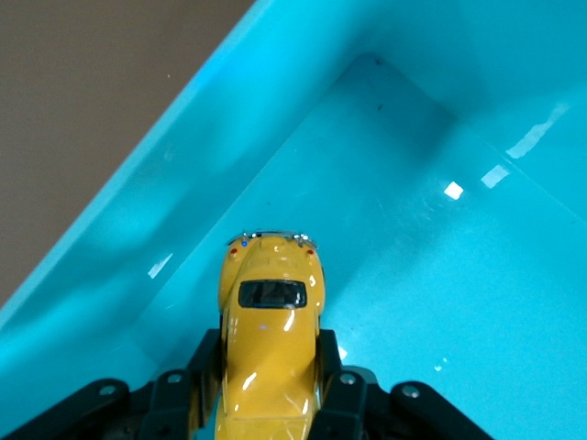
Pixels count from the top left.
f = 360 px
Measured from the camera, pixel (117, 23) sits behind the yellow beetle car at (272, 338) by 0.081 m.
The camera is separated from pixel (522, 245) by 0.193 m.
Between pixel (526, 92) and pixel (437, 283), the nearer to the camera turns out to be pixel (526, 92).
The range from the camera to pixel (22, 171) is 0.221 m.
